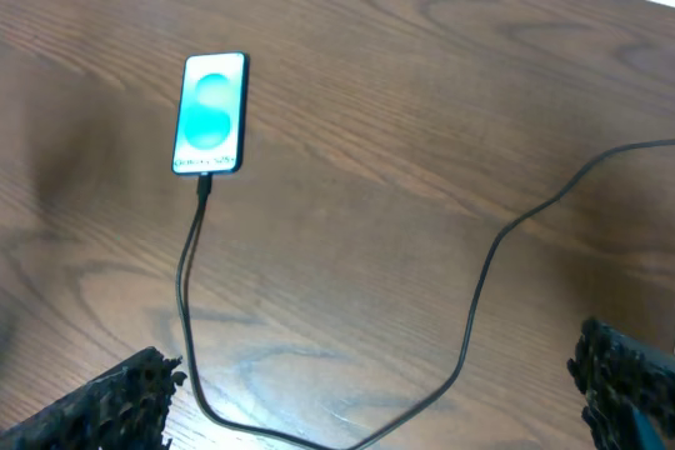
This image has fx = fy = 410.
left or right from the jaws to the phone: left
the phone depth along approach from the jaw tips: 373 mm
